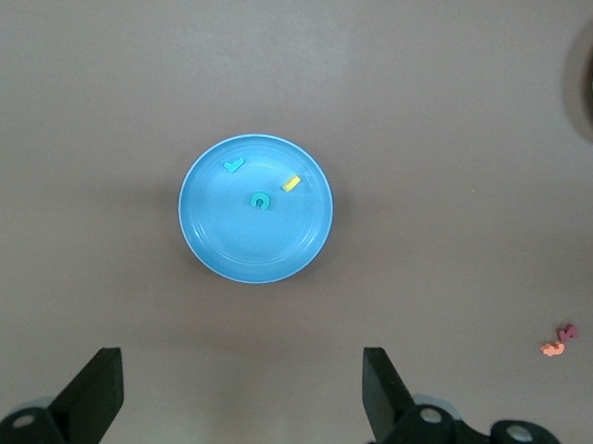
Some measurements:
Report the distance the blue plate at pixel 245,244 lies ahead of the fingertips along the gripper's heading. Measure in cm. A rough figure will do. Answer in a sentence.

The blue plate at pixel 245,244 lies ahead of the gripper tips, along the gripper axis, by 39 cm.

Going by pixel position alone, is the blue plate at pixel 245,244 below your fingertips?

No.

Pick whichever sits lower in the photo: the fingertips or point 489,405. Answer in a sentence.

Point 489,405 is lower in the photo.

